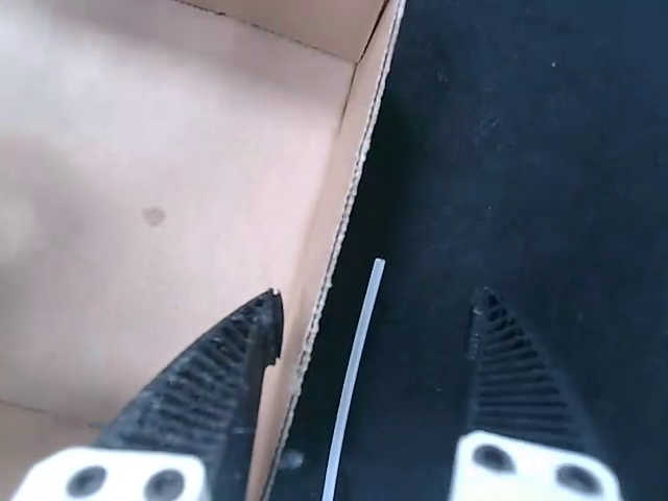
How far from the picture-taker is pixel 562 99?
171 mm

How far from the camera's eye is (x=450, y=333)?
0.162 m

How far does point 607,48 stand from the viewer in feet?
0.569

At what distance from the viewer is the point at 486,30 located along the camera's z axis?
0.170 m

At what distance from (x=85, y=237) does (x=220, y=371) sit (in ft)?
0.270

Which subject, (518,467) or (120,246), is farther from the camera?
(120,246)

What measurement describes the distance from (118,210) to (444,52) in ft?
0.407

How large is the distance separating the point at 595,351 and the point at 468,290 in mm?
50

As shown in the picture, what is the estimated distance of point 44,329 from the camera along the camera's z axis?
15.0 cm

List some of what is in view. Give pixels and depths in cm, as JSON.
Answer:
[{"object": "box floor", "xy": [158, 188], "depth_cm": 15.6}, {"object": "thin white tube", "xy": [354, 365], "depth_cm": 15.9}]

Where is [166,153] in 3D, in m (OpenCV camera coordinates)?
(-0.053, -0.030, 0.157)

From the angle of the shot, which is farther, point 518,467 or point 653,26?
point 653,26

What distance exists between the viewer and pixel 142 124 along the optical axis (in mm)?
157

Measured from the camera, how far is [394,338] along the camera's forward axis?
6.33 inches

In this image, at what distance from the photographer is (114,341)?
15.2 centimetres

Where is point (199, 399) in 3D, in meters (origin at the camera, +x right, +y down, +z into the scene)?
(-0.025, 0.030, 0.093)

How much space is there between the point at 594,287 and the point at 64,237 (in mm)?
180
